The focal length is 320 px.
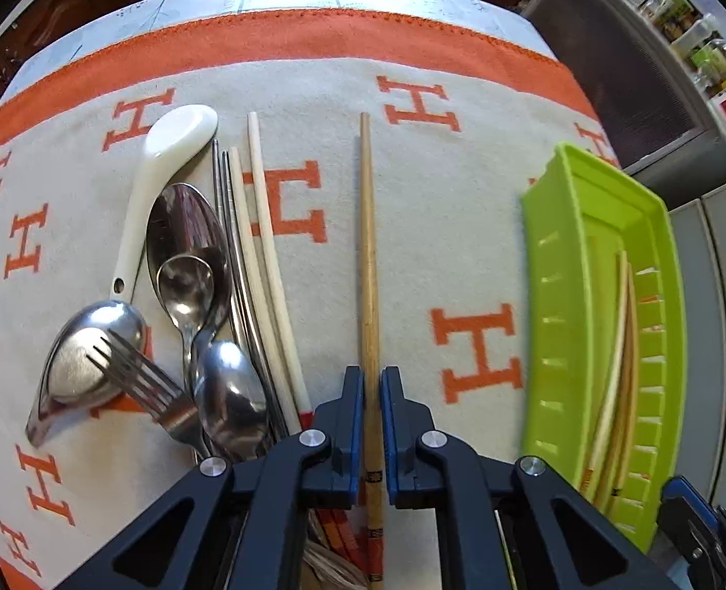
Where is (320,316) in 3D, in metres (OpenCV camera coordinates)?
(-0.018, 0.009, 0.135)

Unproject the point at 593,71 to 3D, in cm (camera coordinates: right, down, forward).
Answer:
(48.9, -47.9, 41.3)

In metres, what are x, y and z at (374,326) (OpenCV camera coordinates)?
(0.005, 0.013, 0.132)

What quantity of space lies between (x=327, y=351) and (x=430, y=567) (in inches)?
5.11

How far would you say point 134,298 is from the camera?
12.1 cm

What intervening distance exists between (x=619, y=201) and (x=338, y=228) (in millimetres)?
182

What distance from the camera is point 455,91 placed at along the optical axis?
0.175m

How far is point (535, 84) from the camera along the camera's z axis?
7.80 inches

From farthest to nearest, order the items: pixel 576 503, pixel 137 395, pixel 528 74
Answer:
pixel 528 74, pixel 137 395, pixel 576 503

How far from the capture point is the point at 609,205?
15.8 cm

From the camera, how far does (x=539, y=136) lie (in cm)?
18.2

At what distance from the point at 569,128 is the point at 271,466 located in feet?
0.956

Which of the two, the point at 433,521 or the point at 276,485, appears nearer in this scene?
the point at 276,485

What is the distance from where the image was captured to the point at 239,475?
0.067 meters

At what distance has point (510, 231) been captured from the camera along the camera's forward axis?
0.160 metres

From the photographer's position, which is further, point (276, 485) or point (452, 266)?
point (452, 266)

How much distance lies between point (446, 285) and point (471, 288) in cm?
1.4

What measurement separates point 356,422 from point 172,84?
21.9 cm

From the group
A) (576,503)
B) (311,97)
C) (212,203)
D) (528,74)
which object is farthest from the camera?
(528,74)

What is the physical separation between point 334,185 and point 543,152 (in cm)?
14.9

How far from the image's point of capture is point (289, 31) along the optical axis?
0.166 meters

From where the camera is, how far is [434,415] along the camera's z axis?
0.442 feet
